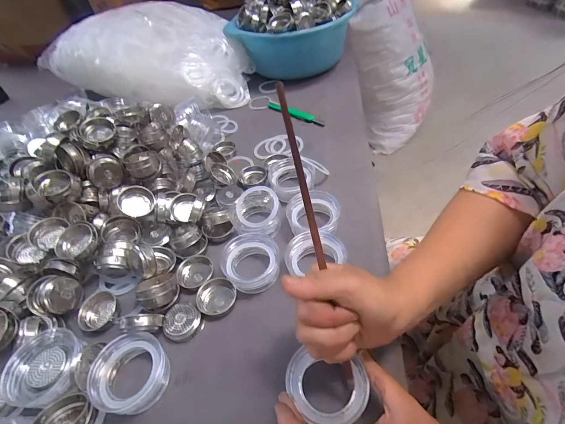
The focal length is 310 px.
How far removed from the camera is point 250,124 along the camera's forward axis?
63.5cm

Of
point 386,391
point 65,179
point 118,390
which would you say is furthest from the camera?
point 65,179

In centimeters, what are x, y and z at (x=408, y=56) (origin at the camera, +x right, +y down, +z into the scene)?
(55.1, -68.5, 136.2)

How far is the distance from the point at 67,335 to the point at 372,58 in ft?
4.49

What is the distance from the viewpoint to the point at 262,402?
0.29 meters

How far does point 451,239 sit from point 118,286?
15.00 inches

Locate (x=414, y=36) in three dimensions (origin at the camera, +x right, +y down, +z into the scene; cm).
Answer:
(58.0, -76.8, 135.9)

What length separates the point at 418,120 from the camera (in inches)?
61.12

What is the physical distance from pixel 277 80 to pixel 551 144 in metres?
0.58

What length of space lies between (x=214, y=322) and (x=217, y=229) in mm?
138

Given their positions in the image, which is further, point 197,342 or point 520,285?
point 197,342

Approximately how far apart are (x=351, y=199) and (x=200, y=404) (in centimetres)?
31.5

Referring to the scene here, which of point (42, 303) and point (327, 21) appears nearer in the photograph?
point (42, 303)

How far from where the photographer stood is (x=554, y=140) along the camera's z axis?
0.25 meters

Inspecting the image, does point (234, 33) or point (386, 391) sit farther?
point (234, 33)

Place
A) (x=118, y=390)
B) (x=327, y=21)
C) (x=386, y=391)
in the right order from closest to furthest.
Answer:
(x=386, y=391) < (x=118, y=390) < (x=327, y=21)

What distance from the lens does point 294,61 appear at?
67.3 centimetres

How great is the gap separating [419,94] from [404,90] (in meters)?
0.09

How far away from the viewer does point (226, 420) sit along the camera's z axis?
288mm

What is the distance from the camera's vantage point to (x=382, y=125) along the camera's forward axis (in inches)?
59.83

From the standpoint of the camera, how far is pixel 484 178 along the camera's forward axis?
0.954 feet

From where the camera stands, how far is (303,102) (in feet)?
2.35

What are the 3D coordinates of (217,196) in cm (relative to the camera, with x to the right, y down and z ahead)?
(-9.6, -2.3, 46.0)
